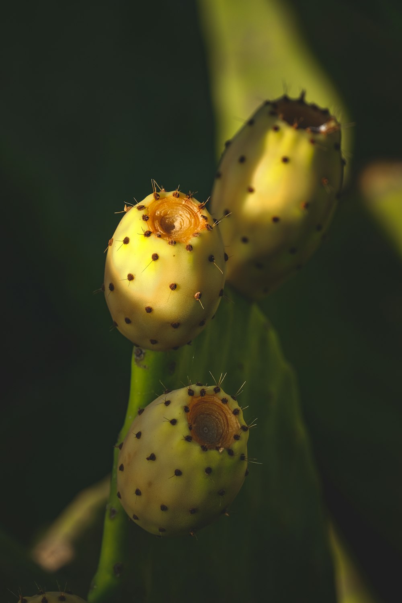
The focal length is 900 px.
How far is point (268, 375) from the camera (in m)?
0.345
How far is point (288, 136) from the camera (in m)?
0.298
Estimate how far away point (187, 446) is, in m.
0.248
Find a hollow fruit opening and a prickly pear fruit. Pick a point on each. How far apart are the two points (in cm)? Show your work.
Hollow fruit opening: at (305, 115), depth ≈ 31.1 cm
Prickly pear fruit: at (277, 192), depth ≈ 30.0 cm
Gap in the image plane ≈ 3.0 cm
Depth gap = 31.1 - 30.0 = 1.1 cm
Straight-line distance = √(gap in the image plane² + depth gap²) = √(3.0² + 1.1²) = 3.2 cm
